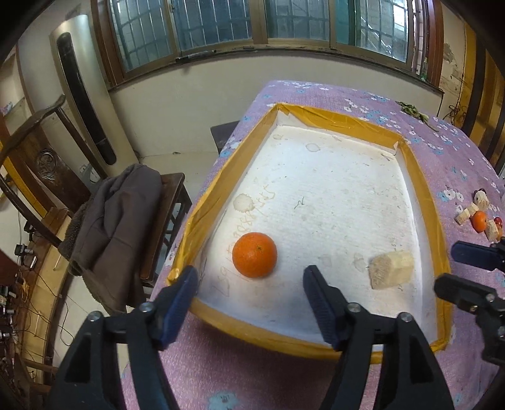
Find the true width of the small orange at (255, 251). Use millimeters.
33

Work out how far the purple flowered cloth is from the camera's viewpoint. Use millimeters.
110

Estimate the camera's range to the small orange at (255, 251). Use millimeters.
135

